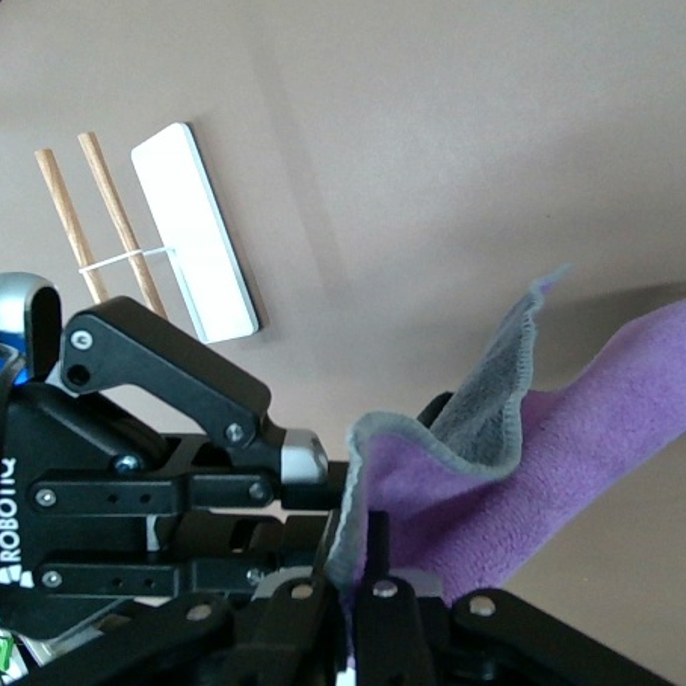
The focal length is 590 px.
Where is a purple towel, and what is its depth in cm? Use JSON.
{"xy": [473, 508], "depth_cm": 20.1}
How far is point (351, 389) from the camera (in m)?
0.611
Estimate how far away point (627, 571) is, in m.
0.487
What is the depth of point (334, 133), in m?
0.522
